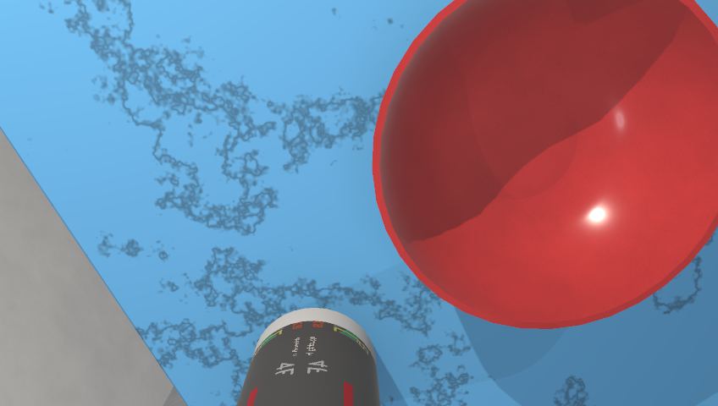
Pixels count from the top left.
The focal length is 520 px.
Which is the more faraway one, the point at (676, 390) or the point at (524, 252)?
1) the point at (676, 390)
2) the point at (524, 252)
1)

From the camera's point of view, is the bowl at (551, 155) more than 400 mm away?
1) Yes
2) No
2)

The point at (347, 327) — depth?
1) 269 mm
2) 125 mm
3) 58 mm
1)

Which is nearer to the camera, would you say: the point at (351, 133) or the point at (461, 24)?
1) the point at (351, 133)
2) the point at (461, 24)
2)

